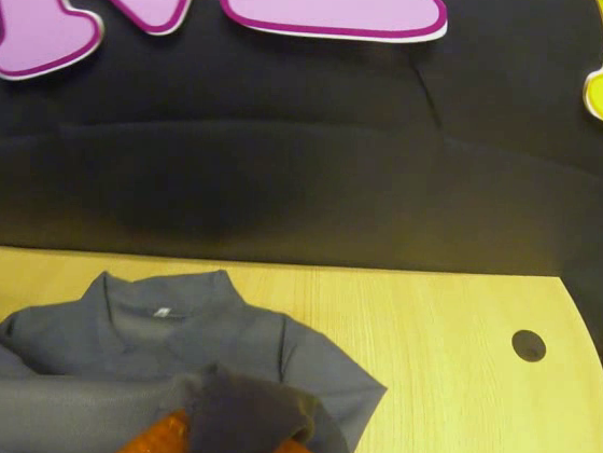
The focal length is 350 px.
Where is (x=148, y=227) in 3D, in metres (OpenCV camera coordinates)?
(-0.186, -0.001, 0.392)

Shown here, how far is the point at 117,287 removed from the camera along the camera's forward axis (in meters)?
0.398

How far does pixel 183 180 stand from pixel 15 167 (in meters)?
0.208

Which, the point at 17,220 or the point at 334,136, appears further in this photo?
the point at 17,220

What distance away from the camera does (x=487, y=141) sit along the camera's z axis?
27.9 cm

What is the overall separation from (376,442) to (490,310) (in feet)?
0.837

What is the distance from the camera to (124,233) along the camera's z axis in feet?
1.323

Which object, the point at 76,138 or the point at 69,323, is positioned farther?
the point at 69,323

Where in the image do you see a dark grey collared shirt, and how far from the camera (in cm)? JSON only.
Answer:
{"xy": [159, 343], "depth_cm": 33.3}

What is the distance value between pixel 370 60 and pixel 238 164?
0.523ft

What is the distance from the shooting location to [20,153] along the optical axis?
274 millimetres

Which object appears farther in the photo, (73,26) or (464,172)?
(464,172)

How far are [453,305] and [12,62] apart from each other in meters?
0.562

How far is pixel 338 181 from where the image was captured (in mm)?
327

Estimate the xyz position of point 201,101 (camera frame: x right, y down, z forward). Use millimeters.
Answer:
(-73, -115, 253)

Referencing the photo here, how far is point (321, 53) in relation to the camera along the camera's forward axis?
0.223 metres

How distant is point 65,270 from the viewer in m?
0.436

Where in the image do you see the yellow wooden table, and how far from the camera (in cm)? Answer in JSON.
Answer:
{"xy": [461, 402], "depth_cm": 28.6}

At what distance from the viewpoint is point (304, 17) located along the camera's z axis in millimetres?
200
